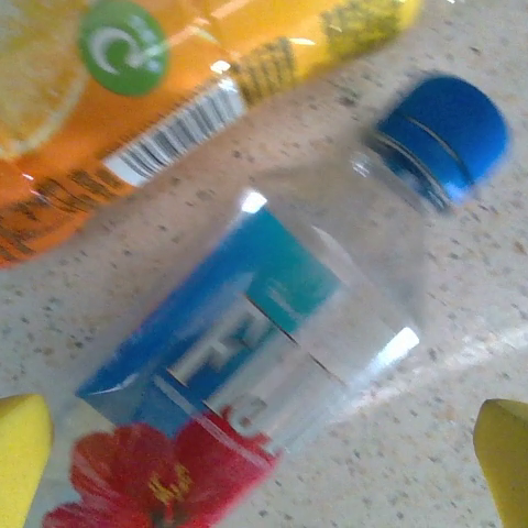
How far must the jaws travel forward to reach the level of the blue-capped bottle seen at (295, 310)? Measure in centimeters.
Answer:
0.9 cm
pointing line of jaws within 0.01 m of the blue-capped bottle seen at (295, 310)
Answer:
no
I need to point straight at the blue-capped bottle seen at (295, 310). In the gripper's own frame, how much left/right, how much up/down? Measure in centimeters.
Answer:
right: 0.7 cm, up: 2.3 cm
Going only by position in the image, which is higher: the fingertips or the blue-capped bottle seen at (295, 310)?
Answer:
the blue-capped bottle seen at (295, 310)
